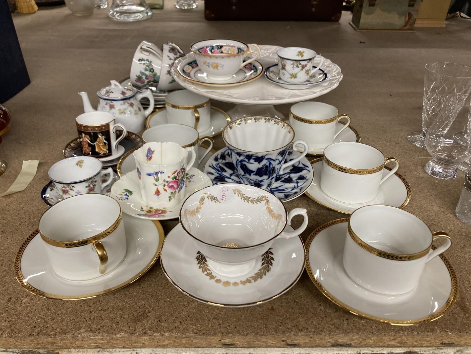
### I'm curious how wide the blue and white floral teacup at (261, 148) is. Use a full sentence.
The blue and white floral teacup at (261, 148) has a width of 85mm.

### I'm curious how wide the teacup at (235, 224) is. Use a full sentence.
The teacup at (235, 224) has a width of 96mm.

### I'm curious how wide the small espresso cup at (388, 249) is. Use a full sentence.
The small espresso cup at (388, 249) has a width of 85mm.

### The length of the footed cake stand at (262, 88) is what? Use a full sentence.
Based on the photo, the length of the footed cake stand at (262, 88) is estimated at 220mm.

### Can u tell how long the gold rimmed saucer at (374, 302) is
Use a full sentence.
The length of the gold rimmed saucer at (374, 302) is about 148mm.

### Estimate the actual length of the blue and white saucer at (281, 183). Use a full sentence.
The estimate for the length of the blue and white saucer at (281, 183) is 134mm.

### what depth is the teacup at (235, 224) at
Use a full sentence.
In camera coordinates, the teacup at (235, 224) has a depth of 614mm.

